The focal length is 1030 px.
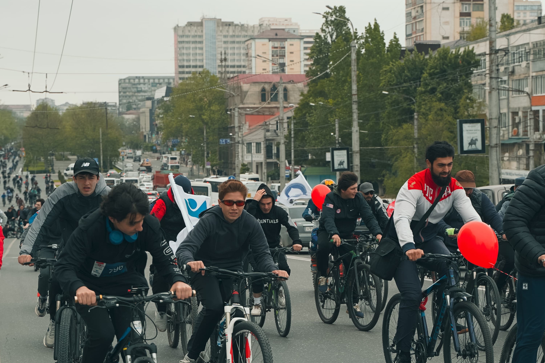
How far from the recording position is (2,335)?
12.0 m

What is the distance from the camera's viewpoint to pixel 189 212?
1135 cm

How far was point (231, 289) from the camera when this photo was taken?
23.0 ft

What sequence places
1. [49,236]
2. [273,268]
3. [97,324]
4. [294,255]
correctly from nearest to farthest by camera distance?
[97,324], [273,268], [49,236], [294,255]

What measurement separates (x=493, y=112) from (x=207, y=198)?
54.0 ft

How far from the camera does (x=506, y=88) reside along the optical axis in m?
37.2

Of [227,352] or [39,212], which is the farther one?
[39,212]

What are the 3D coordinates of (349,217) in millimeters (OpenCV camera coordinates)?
(921, 426, 12300)

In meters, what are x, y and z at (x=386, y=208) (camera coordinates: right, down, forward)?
(2.43, 0.59, 21.92)

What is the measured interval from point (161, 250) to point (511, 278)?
6140mm

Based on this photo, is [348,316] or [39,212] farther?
[348,316]

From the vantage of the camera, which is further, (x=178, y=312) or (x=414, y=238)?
(x=178, y=312)

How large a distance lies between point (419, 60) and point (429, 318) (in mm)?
70333

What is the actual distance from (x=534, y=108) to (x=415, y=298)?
6478 cm

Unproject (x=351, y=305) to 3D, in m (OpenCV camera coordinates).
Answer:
(0.92, 1.45, 11.95)

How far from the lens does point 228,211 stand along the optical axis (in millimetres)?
7124

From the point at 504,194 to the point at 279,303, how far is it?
10563 millimetres

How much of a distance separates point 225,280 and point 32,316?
7.63 meters

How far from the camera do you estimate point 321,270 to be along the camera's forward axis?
12.6m

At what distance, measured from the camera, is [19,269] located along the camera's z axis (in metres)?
24.2

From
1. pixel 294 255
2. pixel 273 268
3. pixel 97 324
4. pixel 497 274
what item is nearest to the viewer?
pixel 97 324

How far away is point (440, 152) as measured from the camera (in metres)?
7.61

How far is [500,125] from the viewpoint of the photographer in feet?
220
